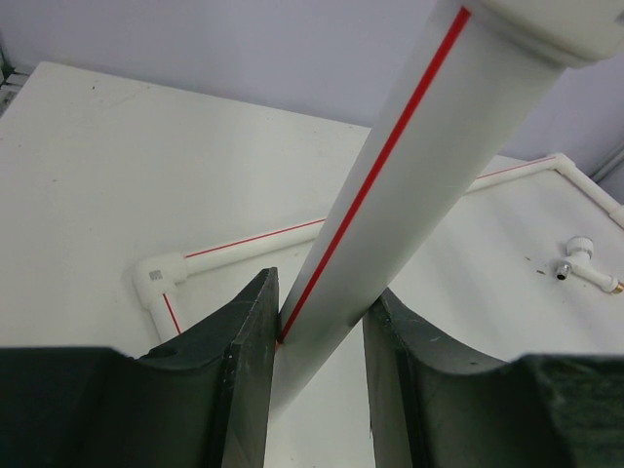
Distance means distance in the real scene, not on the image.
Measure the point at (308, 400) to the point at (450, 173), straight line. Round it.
From the point at (308, 400) to the point at (450, 173) it is 13 inches.
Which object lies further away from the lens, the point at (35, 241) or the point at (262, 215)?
Checking the point at (35, 241) against the point at (262, 215), the farther from the camera turns out to be the point at (262, 215).
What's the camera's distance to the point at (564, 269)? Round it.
The point at (564, 269) has a depth from the camera of 23 inches.
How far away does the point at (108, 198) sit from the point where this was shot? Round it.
From the lens, the point at (108, 198) is about 17 inches away.
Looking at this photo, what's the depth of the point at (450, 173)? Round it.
The depth of the point at (450, 173) is 3 inches.
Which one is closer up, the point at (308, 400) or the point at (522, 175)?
Of the point at (308, 400) and the point at (522, 175), the one in front from the camera's view is the point at (308, 400).
